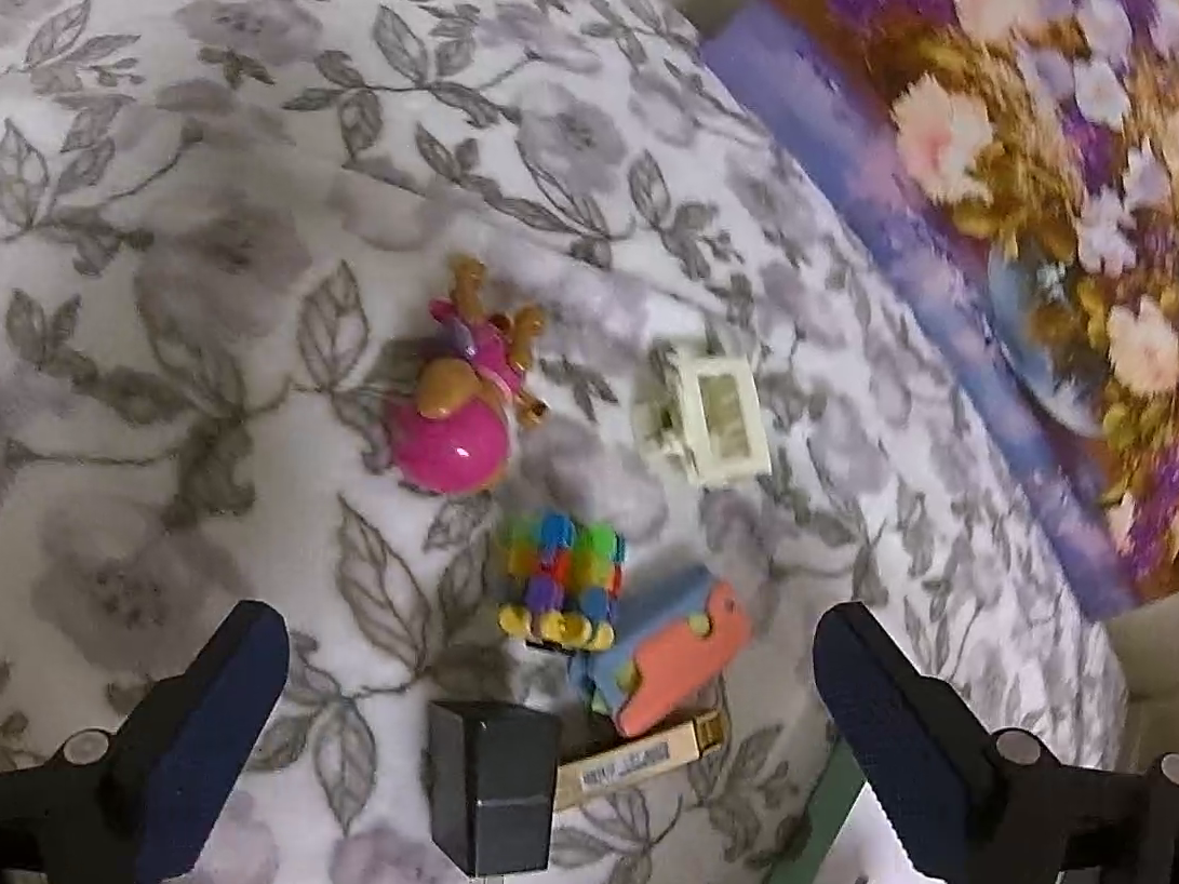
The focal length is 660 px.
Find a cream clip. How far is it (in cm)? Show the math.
Position in the image: (707, 414)
Opposite edges: (688, 350), (710, 486)
Apparent size = sqrt((710 - 688)^2 + (486 - 350)^2) = 138 px
Real size ≈ 5.8 cm
Distance from the camera = focal length * real size / apparent size = 660 * 5.8 / 138 = 27.7 cm
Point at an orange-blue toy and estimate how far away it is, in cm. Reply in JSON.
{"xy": [669, 654], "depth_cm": 22.6}
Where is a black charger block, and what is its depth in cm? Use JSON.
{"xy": [493, 784], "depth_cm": 16.6}
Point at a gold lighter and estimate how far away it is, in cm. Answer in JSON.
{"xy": [642, 757], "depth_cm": 20.8}
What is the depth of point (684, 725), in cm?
22.0
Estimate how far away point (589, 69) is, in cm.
34.2
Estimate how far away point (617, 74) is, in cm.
35.2
